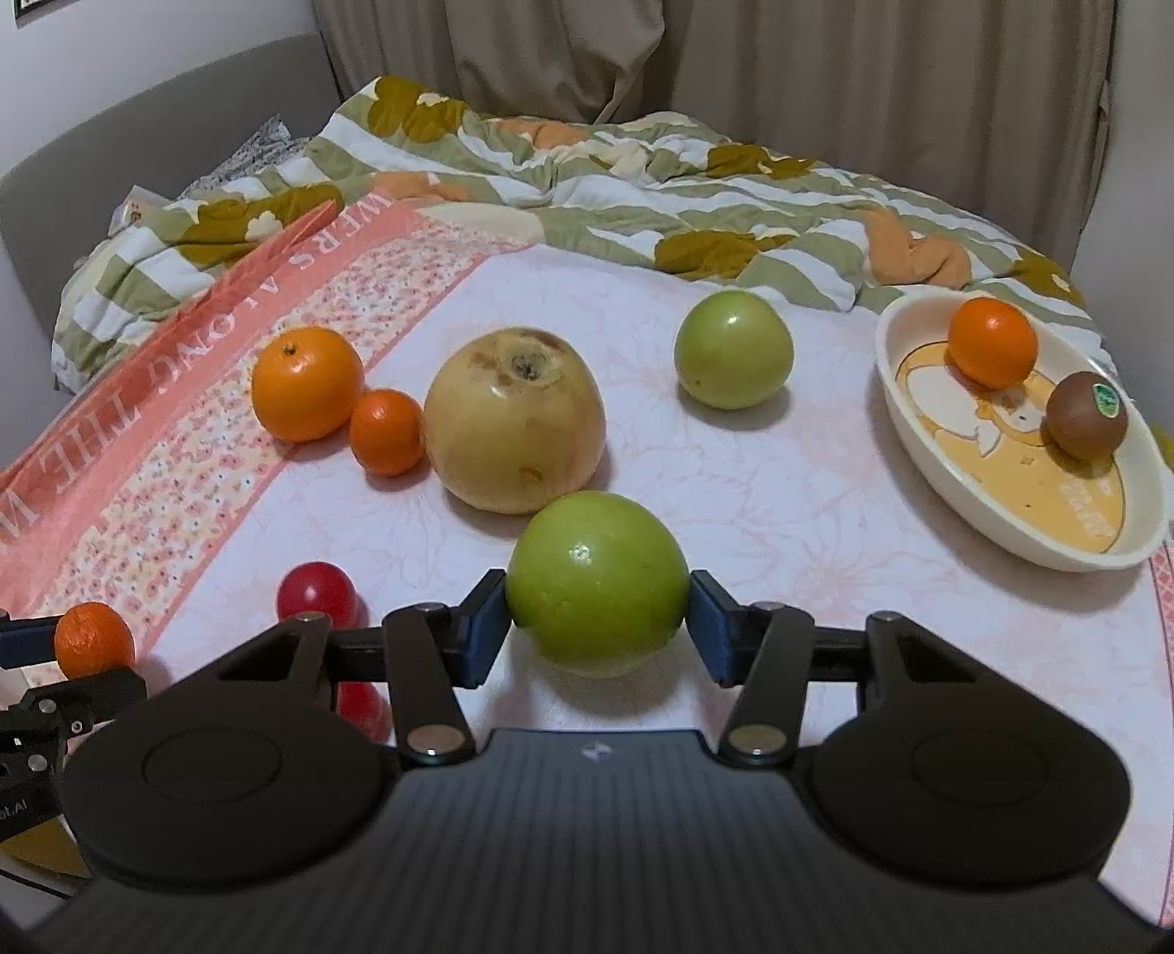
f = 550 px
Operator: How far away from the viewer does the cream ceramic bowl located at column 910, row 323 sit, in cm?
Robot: Roughly 26.9cm from the viewpoint.
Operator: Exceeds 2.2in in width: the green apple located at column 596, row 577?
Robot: No.
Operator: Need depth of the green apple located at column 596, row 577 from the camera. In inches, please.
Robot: About 4.7in.
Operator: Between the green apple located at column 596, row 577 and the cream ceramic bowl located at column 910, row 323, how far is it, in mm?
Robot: Best guess: 256mm.
